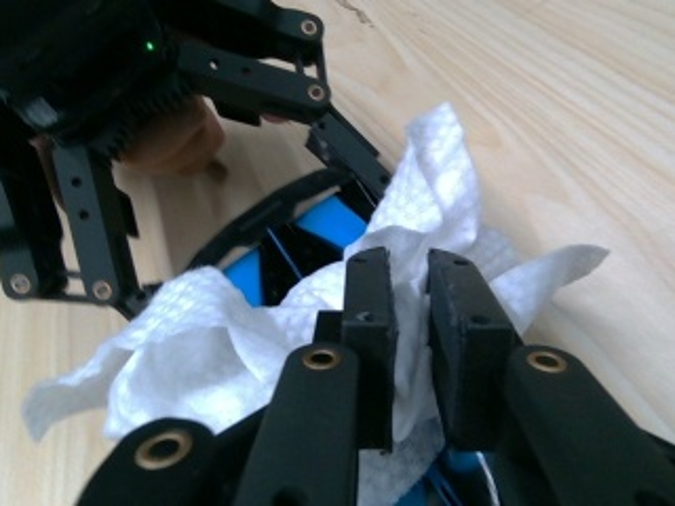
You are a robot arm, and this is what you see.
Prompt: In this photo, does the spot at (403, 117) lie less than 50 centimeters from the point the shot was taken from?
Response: Yes

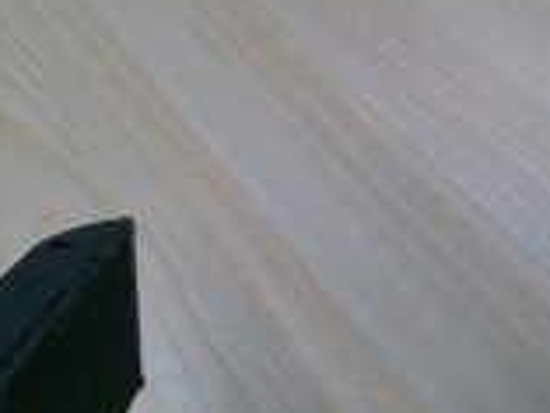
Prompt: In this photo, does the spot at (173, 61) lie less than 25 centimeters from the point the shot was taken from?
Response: Yes

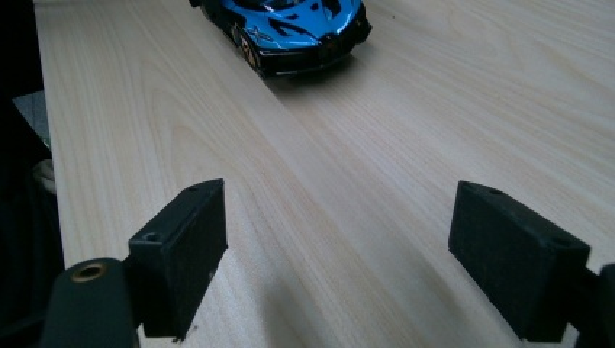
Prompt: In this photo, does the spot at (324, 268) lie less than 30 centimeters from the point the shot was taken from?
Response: Yes

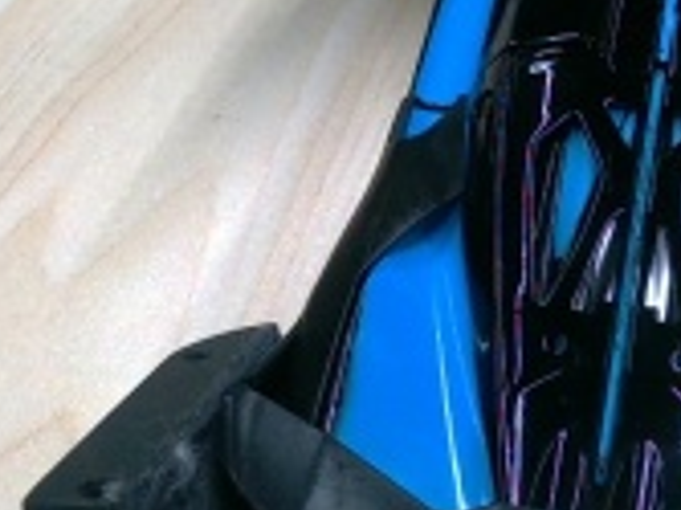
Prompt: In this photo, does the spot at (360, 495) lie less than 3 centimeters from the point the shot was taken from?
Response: No

